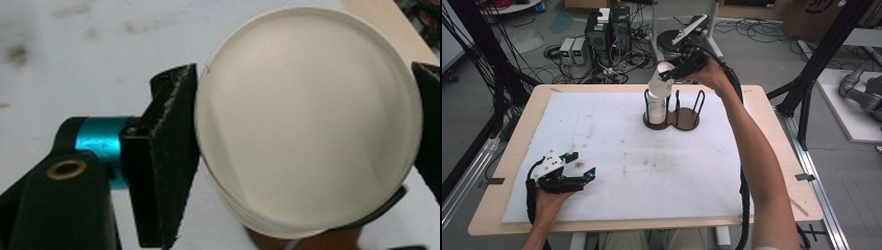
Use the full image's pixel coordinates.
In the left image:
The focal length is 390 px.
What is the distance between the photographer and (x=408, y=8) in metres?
1.21

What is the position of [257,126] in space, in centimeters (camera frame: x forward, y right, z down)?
(9.9, 1.0, 0.0)

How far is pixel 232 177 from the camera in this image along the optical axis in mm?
97

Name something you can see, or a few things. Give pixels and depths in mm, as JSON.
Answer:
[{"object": "cup", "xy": [306, 115], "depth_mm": 98}]

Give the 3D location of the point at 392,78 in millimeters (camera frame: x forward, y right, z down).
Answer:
(94, 44, -12)

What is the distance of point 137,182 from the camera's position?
81mm

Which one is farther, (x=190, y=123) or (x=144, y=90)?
(x=144, y=90)

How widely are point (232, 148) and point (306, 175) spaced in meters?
0.02

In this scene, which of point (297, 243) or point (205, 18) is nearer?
point (297, 243)

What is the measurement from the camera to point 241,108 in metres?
0.10

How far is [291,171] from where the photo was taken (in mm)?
96

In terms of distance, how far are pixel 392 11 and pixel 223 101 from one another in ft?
1.37

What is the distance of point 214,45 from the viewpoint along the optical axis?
41.0 centimetres

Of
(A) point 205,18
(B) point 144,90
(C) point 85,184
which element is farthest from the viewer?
(A) point 205,18

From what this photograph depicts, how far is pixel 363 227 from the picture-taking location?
0.32m

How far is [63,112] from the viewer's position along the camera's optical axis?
0.39 metres

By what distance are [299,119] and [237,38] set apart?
26 mm

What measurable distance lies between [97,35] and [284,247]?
284 millimetres
